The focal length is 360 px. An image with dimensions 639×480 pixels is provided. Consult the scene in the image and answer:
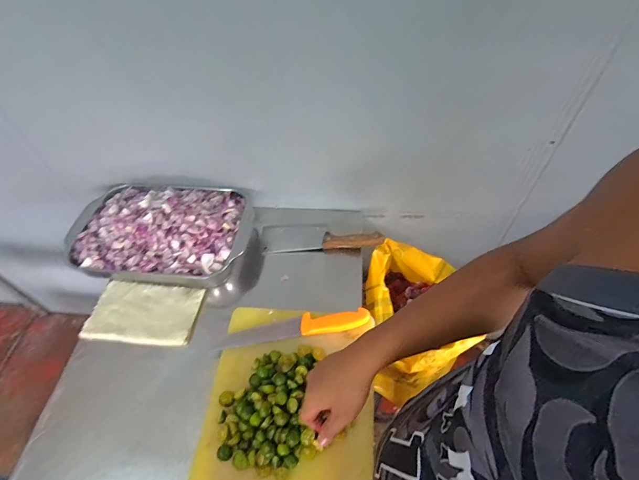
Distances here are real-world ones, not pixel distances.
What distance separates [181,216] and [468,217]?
68.5 cm

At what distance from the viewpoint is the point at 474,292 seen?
0.413 meters

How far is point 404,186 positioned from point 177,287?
582 millimetres

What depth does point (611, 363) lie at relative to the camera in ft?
0.532

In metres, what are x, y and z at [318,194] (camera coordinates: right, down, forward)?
(-0.003, -0.121, 0.950)

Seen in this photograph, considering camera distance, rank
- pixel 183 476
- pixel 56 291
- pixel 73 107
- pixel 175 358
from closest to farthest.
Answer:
1. pixel 183 476
2. pixel 175 358
3. pixel 73 107
4. pixel 56 291

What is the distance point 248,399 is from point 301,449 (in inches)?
4.98

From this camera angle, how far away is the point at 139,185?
97.0cm

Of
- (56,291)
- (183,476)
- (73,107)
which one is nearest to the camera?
(183,476)

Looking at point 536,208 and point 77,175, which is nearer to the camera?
point 536,208

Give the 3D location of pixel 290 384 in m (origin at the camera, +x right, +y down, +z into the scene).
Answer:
(-0.052, 0.264, 0.656)

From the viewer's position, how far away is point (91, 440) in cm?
65.3

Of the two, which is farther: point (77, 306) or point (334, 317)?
point (77, 306)

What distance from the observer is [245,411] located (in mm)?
639

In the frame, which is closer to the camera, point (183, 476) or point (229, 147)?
point (183, 476)

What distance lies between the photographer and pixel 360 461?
0.602 meters

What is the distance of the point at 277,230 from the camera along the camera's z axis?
0.929m

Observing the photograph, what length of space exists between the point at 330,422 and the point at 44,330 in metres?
1.674

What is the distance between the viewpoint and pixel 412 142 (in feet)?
2.302

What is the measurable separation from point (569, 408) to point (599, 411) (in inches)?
0.53

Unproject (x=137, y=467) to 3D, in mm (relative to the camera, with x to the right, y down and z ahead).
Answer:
(-323, 405, 639)

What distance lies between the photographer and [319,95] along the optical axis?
72.5cm

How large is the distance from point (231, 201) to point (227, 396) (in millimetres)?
454
